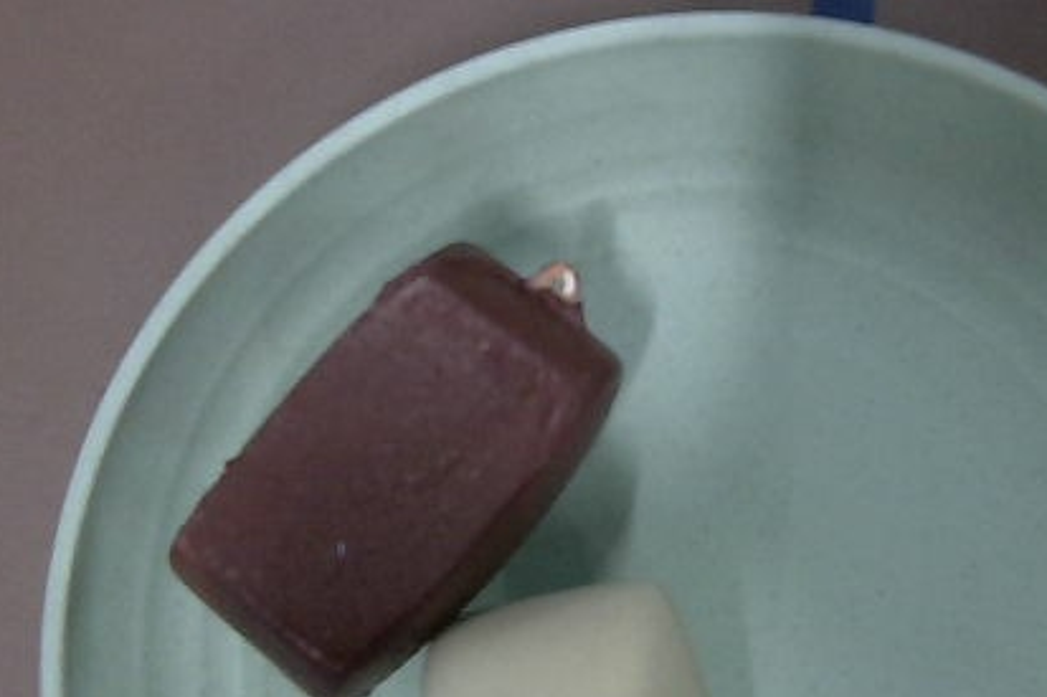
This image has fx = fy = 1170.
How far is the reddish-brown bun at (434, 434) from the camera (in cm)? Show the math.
Physical span ~ 6.1 cm
Endpoints: (252, 642), (562, 290)
Span in pixels = sqrt((562 - 252)**2 + (642 - 290)**2) = 469 px
Distance from the camera = focal length * physical span / span in pixels = 1170 * 6.1 / 469 = 15.2 cm
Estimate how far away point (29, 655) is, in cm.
20.0
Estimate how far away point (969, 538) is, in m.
0.19
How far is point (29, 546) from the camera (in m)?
0.20
